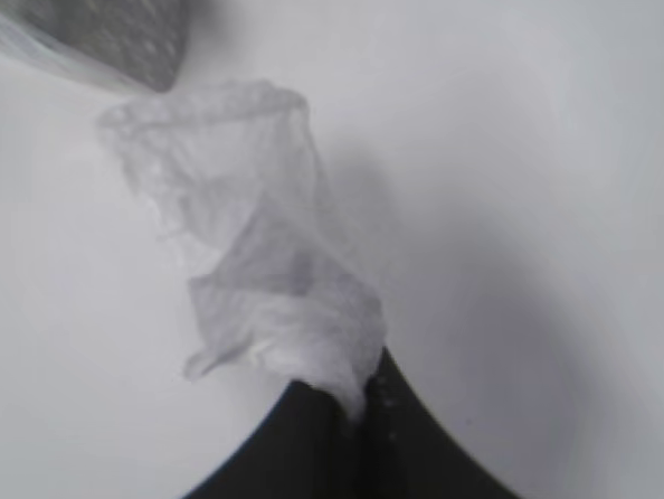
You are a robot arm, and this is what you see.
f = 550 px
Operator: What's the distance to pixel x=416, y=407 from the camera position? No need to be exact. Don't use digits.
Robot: nine centimetres
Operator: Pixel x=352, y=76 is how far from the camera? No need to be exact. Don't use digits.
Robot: twenty-one centimetres
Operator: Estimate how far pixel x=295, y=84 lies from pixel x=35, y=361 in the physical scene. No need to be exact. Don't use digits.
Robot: fifteen centimetres
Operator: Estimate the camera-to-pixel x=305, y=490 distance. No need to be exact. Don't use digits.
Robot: seven centimetres
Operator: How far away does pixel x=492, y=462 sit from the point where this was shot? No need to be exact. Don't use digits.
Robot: twenty-two centimetres
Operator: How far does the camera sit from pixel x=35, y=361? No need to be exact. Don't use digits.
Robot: twenty-three centimetres
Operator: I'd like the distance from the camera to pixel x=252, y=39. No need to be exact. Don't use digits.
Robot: twenty-one centimetres
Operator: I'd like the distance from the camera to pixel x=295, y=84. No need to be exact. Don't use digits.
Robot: twenty-one centimetres
